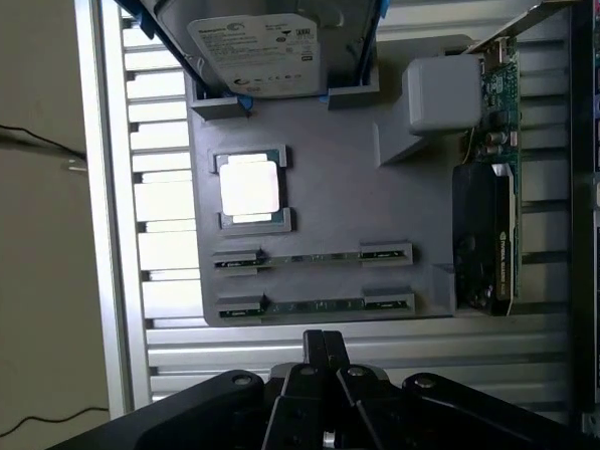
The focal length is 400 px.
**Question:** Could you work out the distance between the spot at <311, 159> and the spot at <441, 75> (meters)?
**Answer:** 0.15 meters

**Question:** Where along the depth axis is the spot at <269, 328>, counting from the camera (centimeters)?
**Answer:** 32 centimeters

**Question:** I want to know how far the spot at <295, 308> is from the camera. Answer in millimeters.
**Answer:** 294 millimeters

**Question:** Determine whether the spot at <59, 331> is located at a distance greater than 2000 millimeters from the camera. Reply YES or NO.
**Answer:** NO

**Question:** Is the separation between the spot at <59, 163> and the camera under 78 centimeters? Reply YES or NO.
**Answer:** NO

